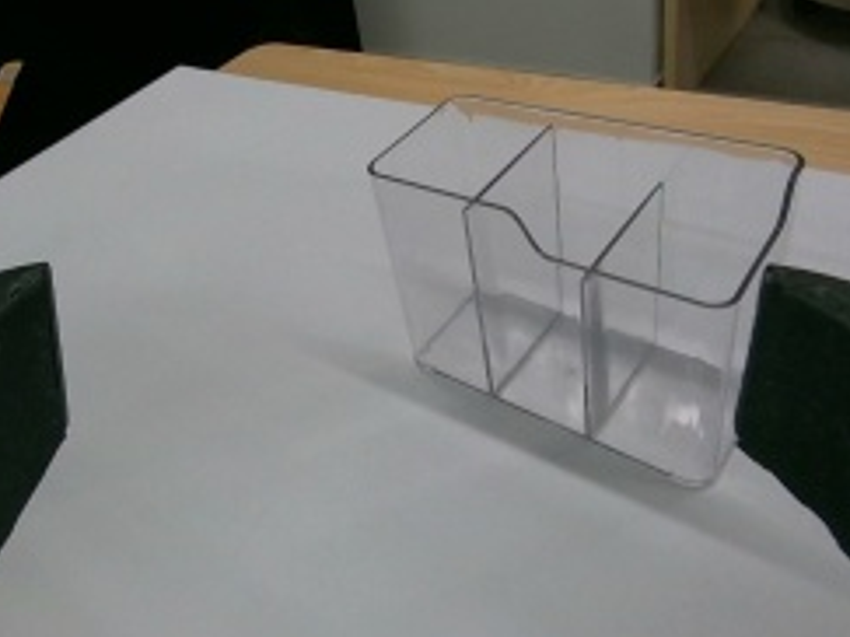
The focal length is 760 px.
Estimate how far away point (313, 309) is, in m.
0.377
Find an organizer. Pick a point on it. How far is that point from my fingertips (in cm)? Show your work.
Where the fingertips would meet: at (390, 292), depth: about 11.2 cm
Organizer: at (578, 271), depth: about 23.1 cm
Ahead = object depth - fingertip depth = 23.1 - 11.2 = 11.9 cm
Right of the fingertips: about 6.7 cm
Down from the fingertips: about 0.1 cm
Straight-line distance = sqrt(ahead^2 + right^2 + down^2) = sqrt(11.9^2 + 6.7^2 + 0.1^2) = 13.7 cm
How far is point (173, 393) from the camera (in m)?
0.353
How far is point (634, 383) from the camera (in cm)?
24.5
